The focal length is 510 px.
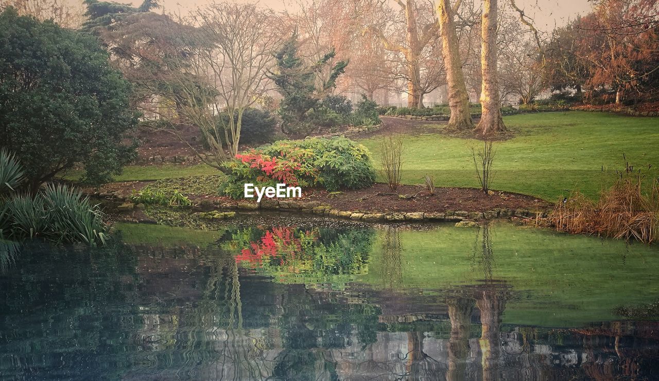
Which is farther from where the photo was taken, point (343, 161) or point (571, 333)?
point (343, 161)

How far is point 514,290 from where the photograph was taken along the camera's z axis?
3264 millimetres

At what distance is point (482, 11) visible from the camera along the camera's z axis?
1161 cm

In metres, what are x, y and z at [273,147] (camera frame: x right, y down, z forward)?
(-0.89, -0.67, 8.02)

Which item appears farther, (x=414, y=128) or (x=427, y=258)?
(x=414, y=128)

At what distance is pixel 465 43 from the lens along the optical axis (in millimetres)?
13742

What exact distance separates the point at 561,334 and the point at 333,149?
5.70 m

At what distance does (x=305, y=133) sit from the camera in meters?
12.1

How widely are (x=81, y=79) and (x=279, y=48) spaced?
196 inches

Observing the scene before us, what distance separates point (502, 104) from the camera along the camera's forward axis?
14.1 metres

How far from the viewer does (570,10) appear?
11.2 metres

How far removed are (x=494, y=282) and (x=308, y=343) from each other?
5.17 feet

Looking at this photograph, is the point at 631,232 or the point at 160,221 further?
the point at 160,221

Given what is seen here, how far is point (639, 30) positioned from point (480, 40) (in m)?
4.39

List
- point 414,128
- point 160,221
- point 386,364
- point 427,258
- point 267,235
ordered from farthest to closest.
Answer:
point 414,128 → point 160,221 → point 267,235 → point 427,258 → point 386,364

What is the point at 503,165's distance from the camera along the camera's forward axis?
850 centimetres

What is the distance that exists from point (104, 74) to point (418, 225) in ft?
17.7

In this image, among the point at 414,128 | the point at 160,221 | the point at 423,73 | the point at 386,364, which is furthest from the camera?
the point at 423,73

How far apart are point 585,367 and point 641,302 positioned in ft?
3.68

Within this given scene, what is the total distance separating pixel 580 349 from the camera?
2.33 m

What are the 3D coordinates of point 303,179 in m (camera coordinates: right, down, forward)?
(-0.40, -0.16, 7.77)

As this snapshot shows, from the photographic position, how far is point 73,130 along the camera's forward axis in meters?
7.40

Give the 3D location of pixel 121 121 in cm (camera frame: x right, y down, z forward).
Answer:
(-330, -110, 805)
